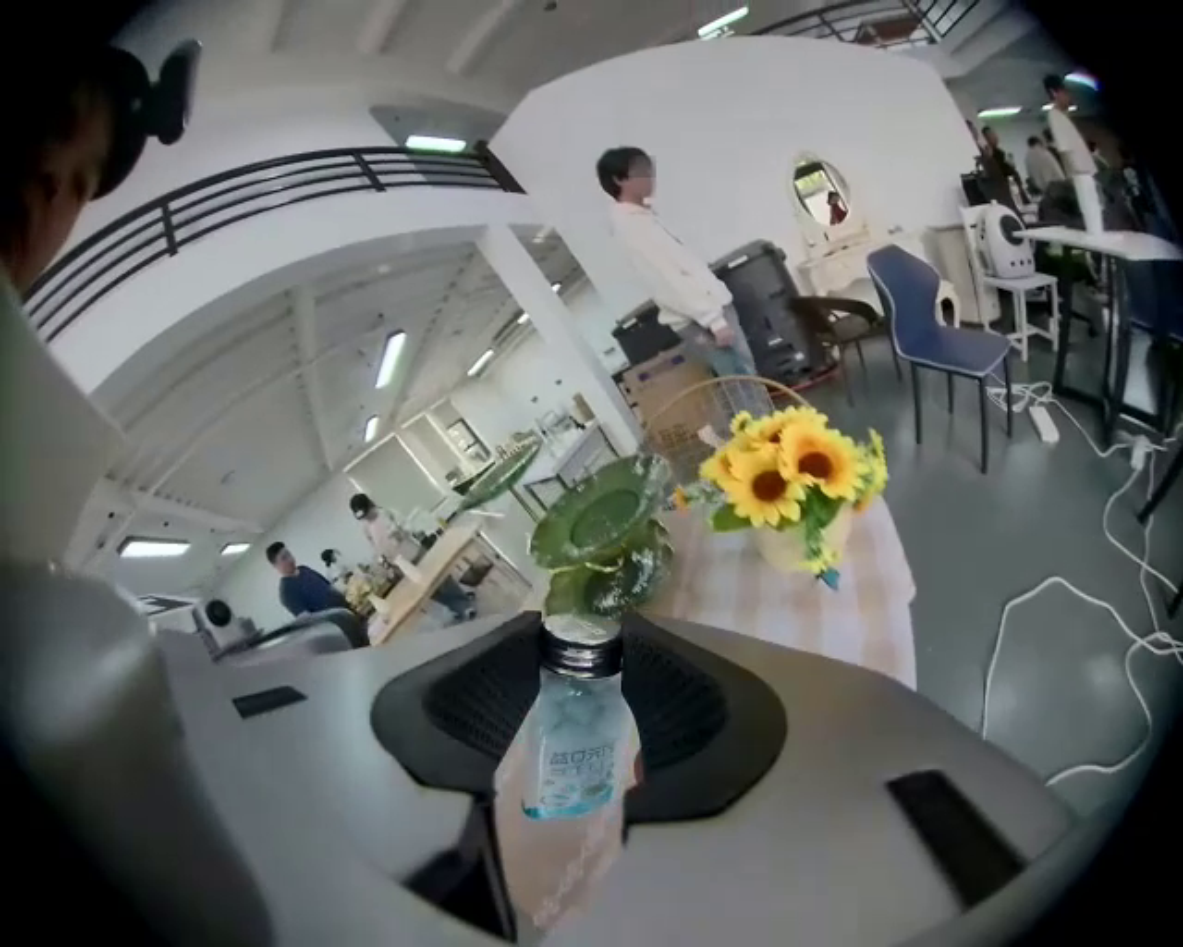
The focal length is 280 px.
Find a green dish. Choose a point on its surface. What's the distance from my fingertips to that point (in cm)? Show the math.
Where the fingertips would meet: at (568, 606), depth: about 10.7 cm
Green dish: at (594, 520), depth: about 35.5 cm
Forward = object depth - fingertip depth = 35.5 - 10.7 = 24.8 cm
Right of the fingertips: about 1.7 cm
Down from the fingertips: about 0.6 cm
Straight-line distance = sqrt(forward^2 + right^2 + down^2) = sqrt(24.8^2 + 1.7^2 + 0.6^2) = 24.9 cm
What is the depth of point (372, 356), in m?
2.75
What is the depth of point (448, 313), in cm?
304.1
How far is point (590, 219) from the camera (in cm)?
212.9
